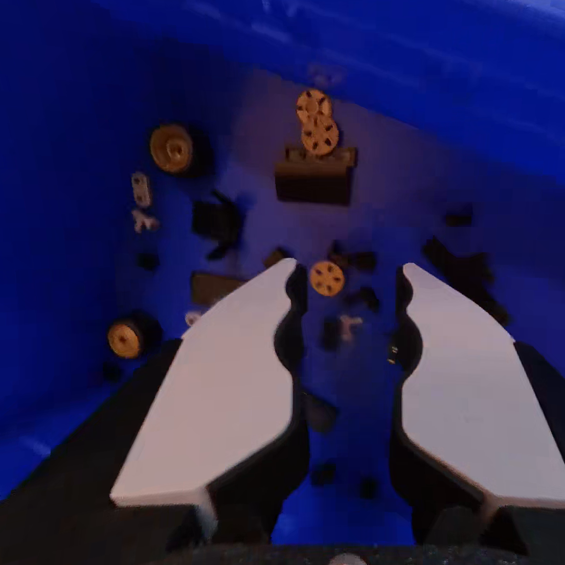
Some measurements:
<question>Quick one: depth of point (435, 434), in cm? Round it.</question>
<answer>The camera sees point (435, 434) at a depth of 7 cm.</answer>
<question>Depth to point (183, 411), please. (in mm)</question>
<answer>Point (183, 411) appears at a camera distance of 78 mm.</answer>
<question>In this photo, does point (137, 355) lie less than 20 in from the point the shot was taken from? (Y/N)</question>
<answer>Y</answer>
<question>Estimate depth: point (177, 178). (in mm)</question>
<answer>From the lens, point (177, 178) is about 209 mm away.</answer>
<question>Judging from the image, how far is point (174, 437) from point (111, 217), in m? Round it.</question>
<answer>The 3D distance between point (174, 437) and point (111, 217) comes to 0.16 m.</answer>
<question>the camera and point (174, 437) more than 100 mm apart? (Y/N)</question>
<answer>N</answer>
